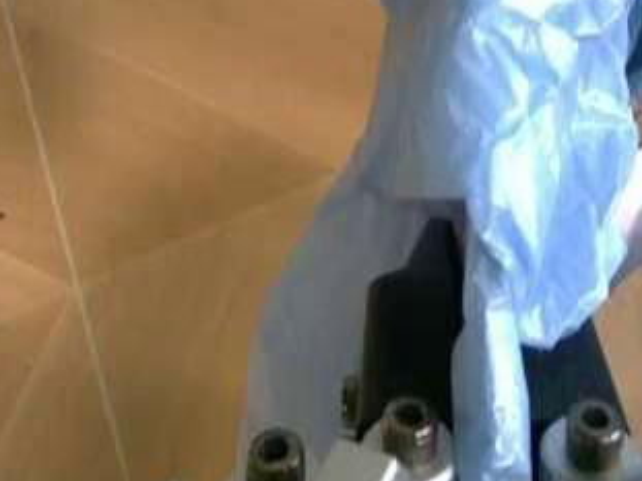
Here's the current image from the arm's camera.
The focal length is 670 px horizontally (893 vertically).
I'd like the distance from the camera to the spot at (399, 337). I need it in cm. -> around 10.7 cm
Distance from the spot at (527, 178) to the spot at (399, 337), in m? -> around 0.028 m
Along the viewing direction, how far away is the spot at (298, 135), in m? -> around 0.528 m
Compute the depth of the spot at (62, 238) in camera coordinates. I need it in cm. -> around 47.9 cm
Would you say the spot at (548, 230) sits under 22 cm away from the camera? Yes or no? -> yes
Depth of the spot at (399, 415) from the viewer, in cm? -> around 9.4 cm
